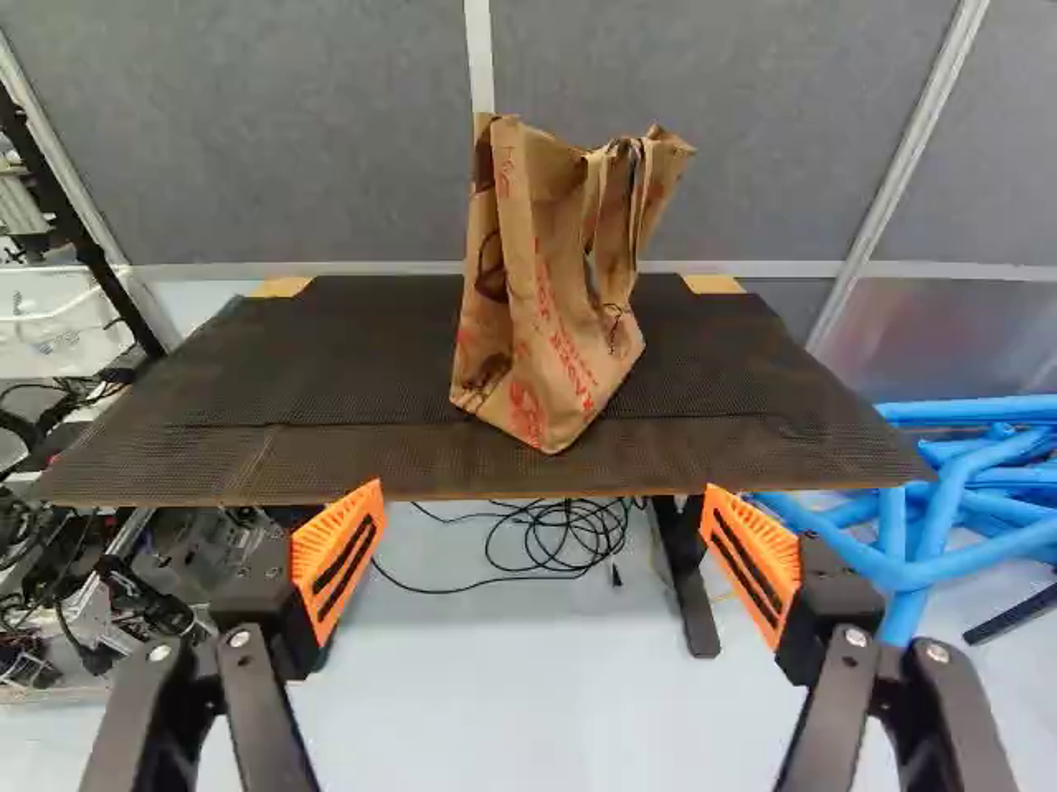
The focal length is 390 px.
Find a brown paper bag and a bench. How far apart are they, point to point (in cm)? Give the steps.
Brown paper bag: at (539, 330), depth: about 40.4 cm
Bench: at (283, 396), depth: about 58.0 cm
Gap in the image plane: about 38.5 cm
Depth gap = 58.0 - 40.4 = 17.6 cm
Distance = sqrt(gap in the image plane^2 + depth gap^2) = sqrt(38.5^2 + 17.6^2) = 42.3 cm
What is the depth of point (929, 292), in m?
1.086
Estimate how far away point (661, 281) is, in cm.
94.4
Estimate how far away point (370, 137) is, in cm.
76.8
